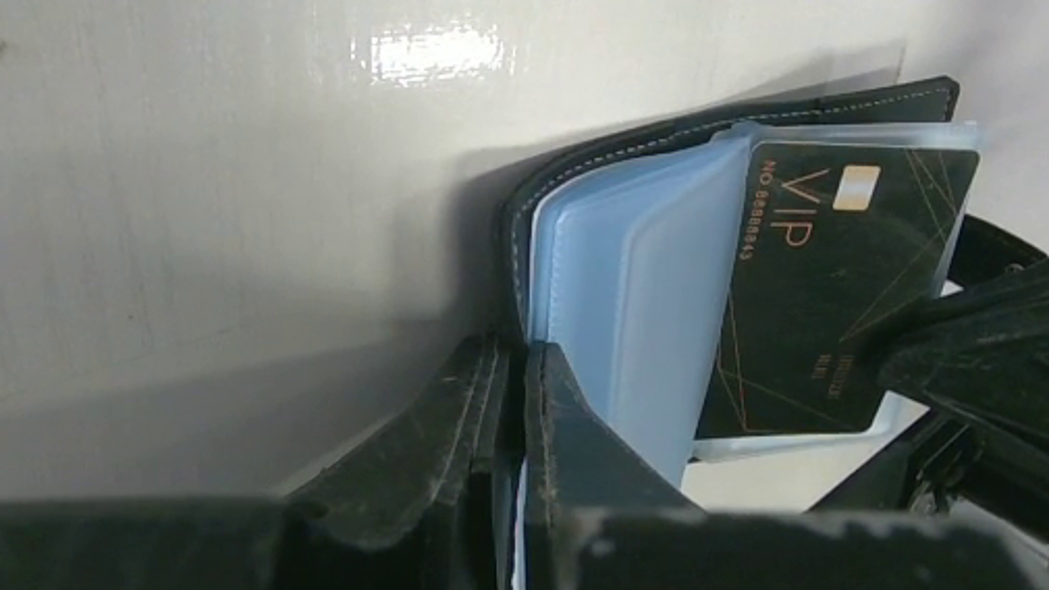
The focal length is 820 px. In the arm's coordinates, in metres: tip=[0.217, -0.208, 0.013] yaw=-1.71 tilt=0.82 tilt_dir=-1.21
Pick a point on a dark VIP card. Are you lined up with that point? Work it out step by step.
Dark VIP card: pixel (846, 233)
Where the gripper would land if it went straight down: (496, 331)
Error right in the image ≈ 0.084 m
Error up in the image ≈ 0.001 m
Image right, in the arm's axes = (cos(yaw), sin(yaw)) = (cos(-1.71), sin(-1.71)) = (-0.139, -0.990)
Image up, in the arm's axes = (-sin(yaw), cos(yaw)) = (0.990, -0.139)
Move = error right × image right + error up × image up = 0.084 × (-0.139, -0.990) + 0.001 × (0.990, -0.139) = (-0.011, -0.083) m
Target = tip + move = (0.217, -0.208) + (-0.011, -0.083) = (0.206, -0.291) m
Length of the move = √((-0.011)² + (-0.083)²) = 0.084 m
Lined up (within 0.02 m)? 0.084 ≥ 0.02, so no
